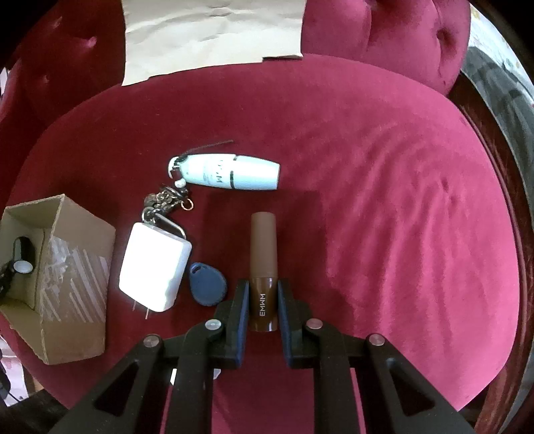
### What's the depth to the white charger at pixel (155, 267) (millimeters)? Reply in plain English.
The range from the camera to the white charger at pixel (155, 267) is 116 millimeters.

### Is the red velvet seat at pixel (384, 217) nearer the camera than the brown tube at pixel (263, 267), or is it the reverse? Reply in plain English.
From the camera's viewpoint, the closer of the red velvet seat at pixel (384, 217) and the brown tube at pixel (263, 267) is the brown tube.

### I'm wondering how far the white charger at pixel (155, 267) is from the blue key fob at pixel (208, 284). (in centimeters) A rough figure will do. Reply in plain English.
distance from the blue key fob at pixel (208, 284) to the white charger at pixel (155, 267) is roughly 4 centimeters

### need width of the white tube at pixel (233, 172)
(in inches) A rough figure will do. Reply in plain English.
The white tube at pixel (233, 172) is roughly 1 inch across.

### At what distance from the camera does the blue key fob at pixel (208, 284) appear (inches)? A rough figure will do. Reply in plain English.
Along the camera's viewing axis, the blue key fob at pixel (208, 284) is 5 inches out.

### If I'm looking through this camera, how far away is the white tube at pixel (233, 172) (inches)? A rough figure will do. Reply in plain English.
From the lens, the white tube at pixel (233, 172) is about 5 inches away.

